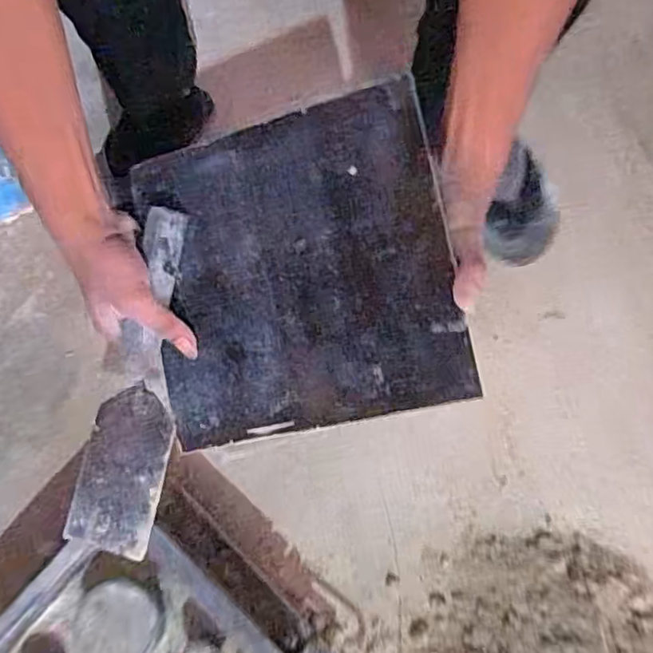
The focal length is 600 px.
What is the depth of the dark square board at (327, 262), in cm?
44.9
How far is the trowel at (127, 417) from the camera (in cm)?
46.4
